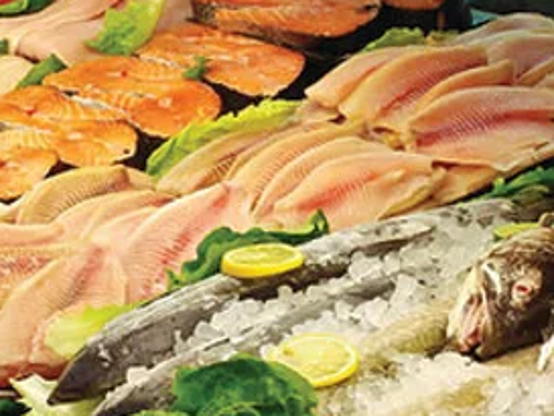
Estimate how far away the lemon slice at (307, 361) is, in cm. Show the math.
Endpoints: (265, 357), (361, 363)
True size: about 11.7 cm
Size in the image = sqrt((361 - 265)^2 + (363 - 357)^2) = 96 px
Focal length: about 2060 px
Depth = focal length * true size / size in the image = 2060 * 11.7 / 96 = 251.1 cm
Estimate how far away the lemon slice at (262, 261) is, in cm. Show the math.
Endpoints: (220, 268), (303, 254)
True size: about 11.2 cm
Size in the image = sqrt((303 - 220)^2 + (268 - 254)^2) = 84 px
Depth = focal length * true size / size in the image = 2060 * 11.2 / 84 = 274.7 cm
